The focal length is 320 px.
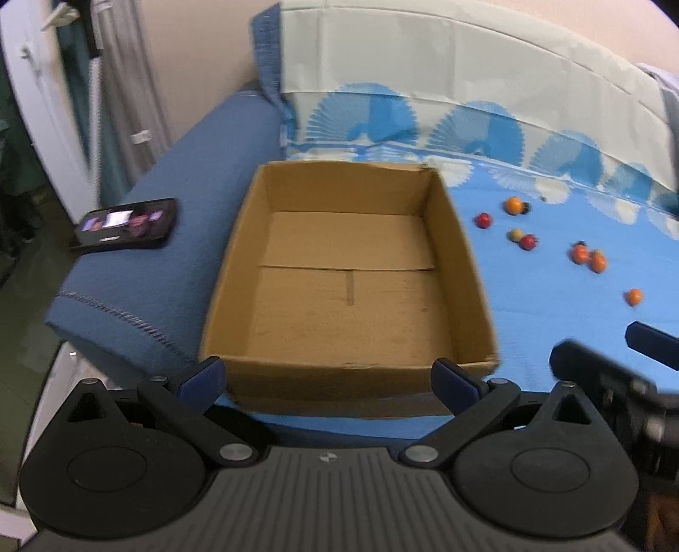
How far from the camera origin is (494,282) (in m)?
0.484

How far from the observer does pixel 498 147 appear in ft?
2.217

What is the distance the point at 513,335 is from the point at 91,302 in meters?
0.555

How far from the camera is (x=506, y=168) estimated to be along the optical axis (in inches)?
27.25

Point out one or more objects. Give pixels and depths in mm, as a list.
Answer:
- bright blue sheet [551,306]: 444 mm
- open cardboard box [469,272]: 346 mm
- phone [127,223]: 324 mm
- dark blue armrest [139,255]: 313 mm

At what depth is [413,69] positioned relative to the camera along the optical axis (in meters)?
0.588

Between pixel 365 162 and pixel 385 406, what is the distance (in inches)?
14.10

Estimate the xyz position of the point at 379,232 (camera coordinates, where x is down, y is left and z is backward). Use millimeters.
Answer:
(-86, -81, -519)

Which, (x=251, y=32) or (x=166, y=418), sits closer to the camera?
(x=166, y=418)

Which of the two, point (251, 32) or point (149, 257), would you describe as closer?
point (149, 257)

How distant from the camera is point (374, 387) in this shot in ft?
0.950

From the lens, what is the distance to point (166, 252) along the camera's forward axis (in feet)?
1.078

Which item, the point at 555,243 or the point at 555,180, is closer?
the point at 555,243

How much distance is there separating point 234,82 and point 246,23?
208 mm

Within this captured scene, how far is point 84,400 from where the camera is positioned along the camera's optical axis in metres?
0.070

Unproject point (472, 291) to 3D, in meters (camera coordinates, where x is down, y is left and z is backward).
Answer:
(0.008, -0.161, -0.334)

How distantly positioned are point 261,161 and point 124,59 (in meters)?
0.630

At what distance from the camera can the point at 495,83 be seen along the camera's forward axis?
22.55 inches
